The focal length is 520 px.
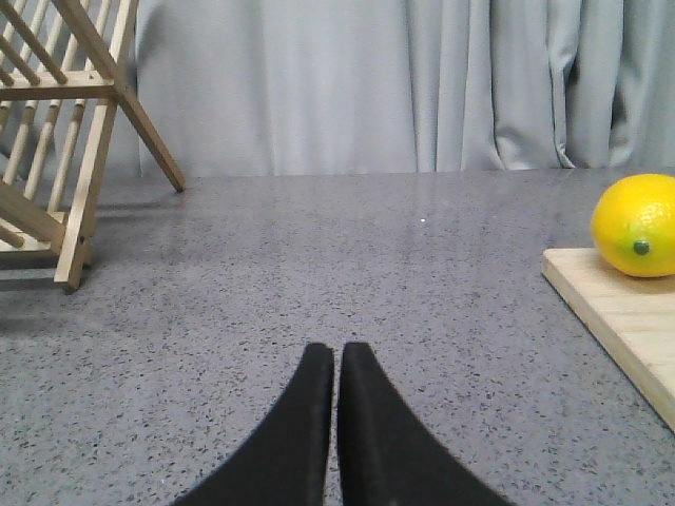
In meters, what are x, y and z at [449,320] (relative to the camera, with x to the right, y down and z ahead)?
(0.071, 0.057, 0.333)

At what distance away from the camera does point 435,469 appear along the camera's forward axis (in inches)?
2.74

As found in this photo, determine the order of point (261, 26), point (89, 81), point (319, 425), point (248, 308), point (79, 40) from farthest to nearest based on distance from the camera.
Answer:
point (261, 26), point (89, 81), point (79, 40), point (248, 308), point (319, 425)

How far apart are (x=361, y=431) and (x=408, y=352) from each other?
0.227m

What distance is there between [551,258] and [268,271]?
0.212 metres

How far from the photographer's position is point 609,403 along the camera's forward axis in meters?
0.255

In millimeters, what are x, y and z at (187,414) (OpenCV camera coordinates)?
(-74, 90, 257)

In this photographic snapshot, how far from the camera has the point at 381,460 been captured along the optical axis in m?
0.071

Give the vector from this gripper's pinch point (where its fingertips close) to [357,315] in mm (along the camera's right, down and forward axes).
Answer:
(13, 22, 227)

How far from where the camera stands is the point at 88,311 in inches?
14.21

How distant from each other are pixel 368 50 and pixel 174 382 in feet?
1.644

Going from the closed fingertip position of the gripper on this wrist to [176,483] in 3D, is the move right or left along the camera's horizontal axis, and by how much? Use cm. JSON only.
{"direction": "left", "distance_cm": 6.6}

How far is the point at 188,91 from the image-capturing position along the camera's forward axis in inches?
26.35

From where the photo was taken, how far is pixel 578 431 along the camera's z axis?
238 millimetres

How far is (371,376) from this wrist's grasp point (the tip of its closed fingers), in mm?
23

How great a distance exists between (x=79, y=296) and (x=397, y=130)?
1.461 ft

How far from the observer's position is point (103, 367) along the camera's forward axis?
0.977 feet

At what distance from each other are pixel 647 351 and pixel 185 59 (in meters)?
0.590

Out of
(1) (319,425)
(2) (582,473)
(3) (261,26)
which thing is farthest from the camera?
(3) (261,26)

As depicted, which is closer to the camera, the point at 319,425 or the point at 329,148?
the point at 319,425

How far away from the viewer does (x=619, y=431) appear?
0.778 ft

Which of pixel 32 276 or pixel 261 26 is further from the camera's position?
pixel 261 26

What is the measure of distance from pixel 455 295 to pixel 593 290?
0.086 metres

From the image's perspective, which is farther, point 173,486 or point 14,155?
point 14,155

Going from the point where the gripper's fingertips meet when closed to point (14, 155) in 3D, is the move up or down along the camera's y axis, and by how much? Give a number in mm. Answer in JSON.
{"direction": "up", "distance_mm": 99}

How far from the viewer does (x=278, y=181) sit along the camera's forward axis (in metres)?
0.678

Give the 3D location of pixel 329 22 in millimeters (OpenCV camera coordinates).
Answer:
(-11, -259, 648)
